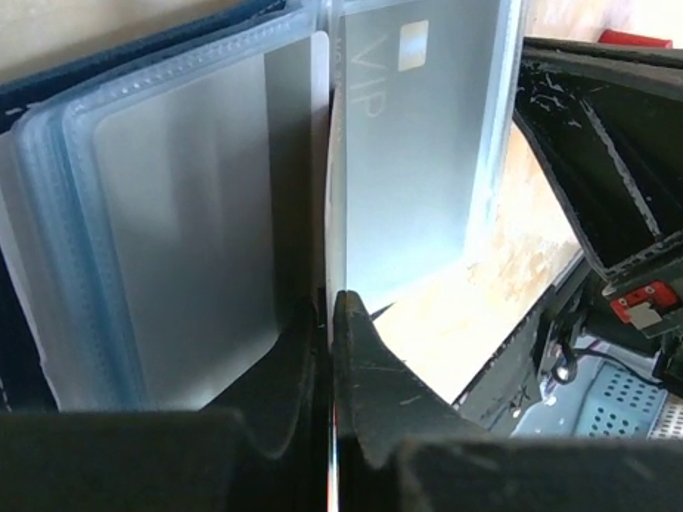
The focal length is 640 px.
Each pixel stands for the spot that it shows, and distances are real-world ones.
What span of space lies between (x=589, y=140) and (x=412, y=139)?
65 mm

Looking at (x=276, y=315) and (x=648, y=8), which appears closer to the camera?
(x=276, y=315)

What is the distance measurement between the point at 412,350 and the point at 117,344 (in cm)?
17.2

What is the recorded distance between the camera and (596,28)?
317 mm

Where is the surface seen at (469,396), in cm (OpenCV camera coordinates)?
(7.2, 7.8, 36.3)

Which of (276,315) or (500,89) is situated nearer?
(276,315)

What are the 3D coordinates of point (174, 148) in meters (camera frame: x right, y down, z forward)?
(-0.027, -0.018, 0.104)

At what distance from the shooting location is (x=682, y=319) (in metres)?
0.18

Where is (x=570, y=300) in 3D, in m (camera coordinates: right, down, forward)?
(0.167, 0.032, 0.470)

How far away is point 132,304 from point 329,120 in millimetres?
62

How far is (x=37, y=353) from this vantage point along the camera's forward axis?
0.332 ft

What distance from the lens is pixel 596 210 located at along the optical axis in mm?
204

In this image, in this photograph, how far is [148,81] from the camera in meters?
0.09

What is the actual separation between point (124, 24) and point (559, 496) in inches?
3.68

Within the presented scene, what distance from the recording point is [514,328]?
40.9 cm

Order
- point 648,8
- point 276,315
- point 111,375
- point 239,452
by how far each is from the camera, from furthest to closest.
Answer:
1. point 648,8
2. point 276,315
3. point 111,375
4. point 239,452

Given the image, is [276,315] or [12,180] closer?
[12,180]

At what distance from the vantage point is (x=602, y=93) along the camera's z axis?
0.19 m

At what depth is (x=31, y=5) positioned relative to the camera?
0.279 ft

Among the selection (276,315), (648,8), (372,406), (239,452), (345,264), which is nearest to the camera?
(239,452)

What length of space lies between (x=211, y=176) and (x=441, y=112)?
8.1 cm

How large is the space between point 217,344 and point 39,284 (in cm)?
4.2

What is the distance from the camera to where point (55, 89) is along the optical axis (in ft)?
0.29
